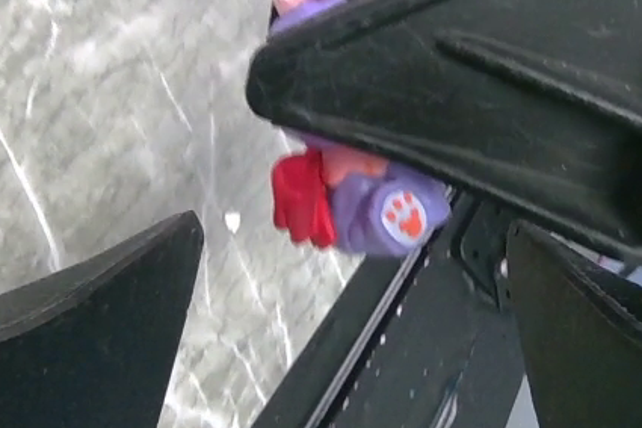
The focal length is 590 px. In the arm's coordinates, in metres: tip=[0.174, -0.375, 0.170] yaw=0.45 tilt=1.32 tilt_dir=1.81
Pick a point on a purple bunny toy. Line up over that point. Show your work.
Purple bunny toy: pixel (348, 198)
Going straight down, the gripper lands at: (350, 231)
Gap right in the picture ≈ -0.020 m
Gap up in the picture ≈ -0.003 m
Picture right, in the arm's axes = (cos(yaw), sin(yaw)) = (cos(0.45), sin(0.45)) = (0.900, 0.435)
Picture up, in the arm's axes = (-sin(yaw), cos(yaw)) = (-0.435, 0.900)
Move = gap right · picture right + gap up · picture up = -0.020 · (0.900, 0.435) + (-0.003) · (-0.435, 0.900) = (-0.017, -0.011) m
Target = tip + move = (0.174, -0.375) + (-0.017, -0.011) = (0.157, -0.386) m
Length of the move = √((-0.017)² + (-0.011)²) = 0.02025 m
Lined up before the move (within 0.02 m)? 0.02025 ≥ 0.02, so no
